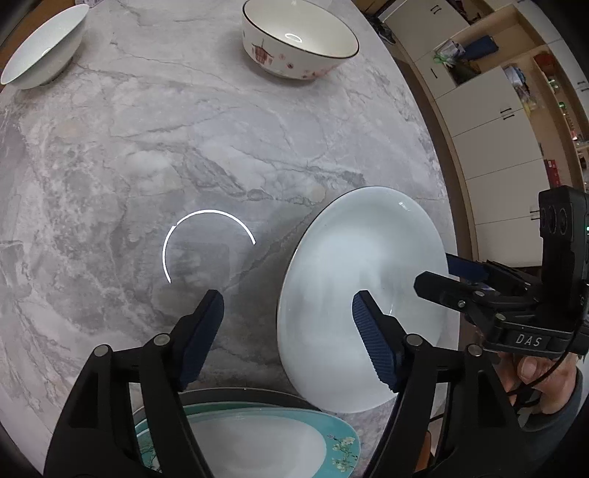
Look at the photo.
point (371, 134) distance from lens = 15 cm
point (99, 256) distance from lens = 9 cm
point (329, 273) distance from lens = 12 cm
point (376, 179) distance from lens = 15 cm
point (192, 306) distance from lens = 10 cm
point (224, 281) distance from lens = 11 cm
